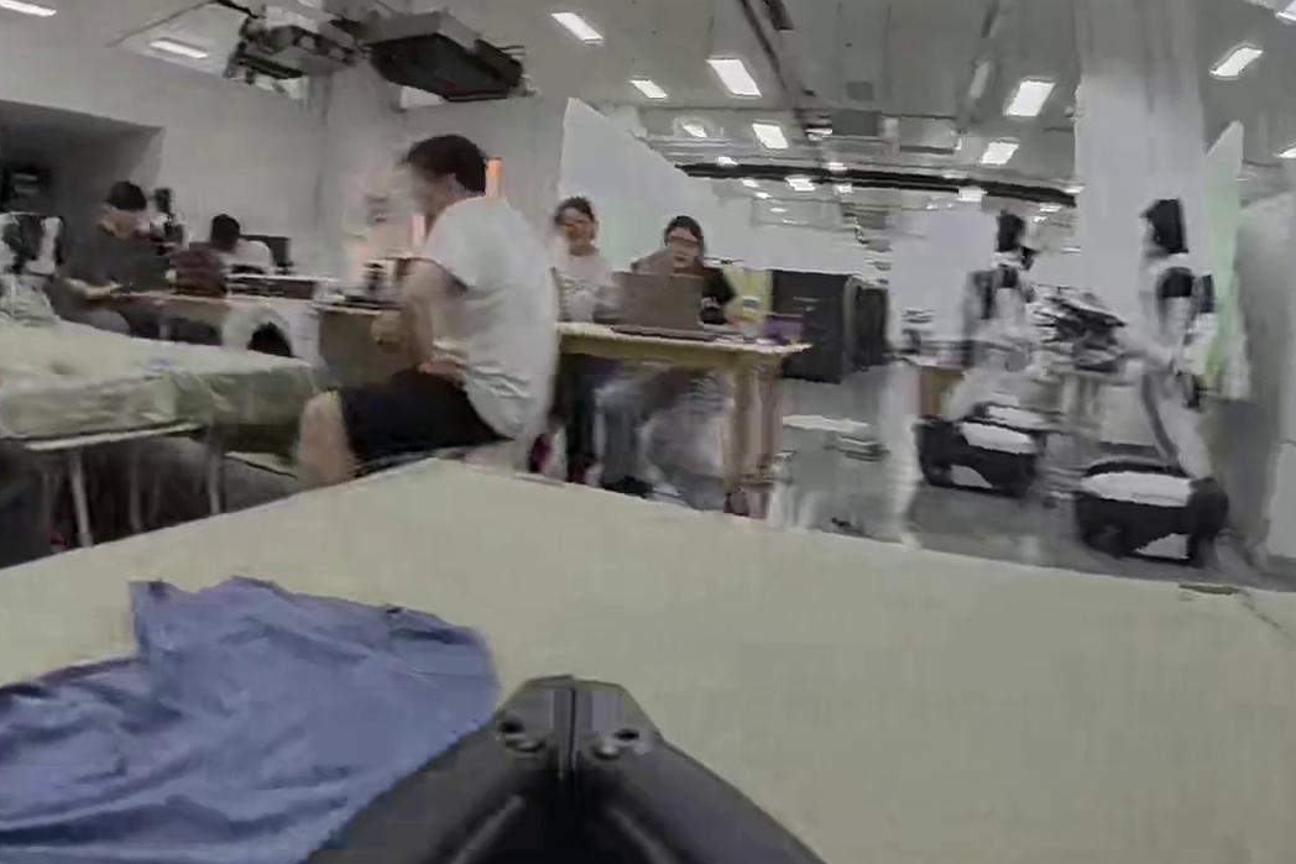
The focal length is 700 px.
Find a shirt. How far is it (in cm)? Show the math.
Pixel: (498, 325)
Edge pixels: (477, 197), (512, 435)
Apparent span = √((512 - 477)² + (435 - 197)²) = 241 px
Physical span ≈ 62.7 cm
Distance from the camera = focal length · physical span / apparent span = 700 · 62.7 / 241 = 182.1 cm
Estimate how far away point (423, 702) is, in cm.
55.2
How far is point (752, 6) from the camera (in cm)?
593.8
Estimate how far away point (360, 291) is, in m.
2.735
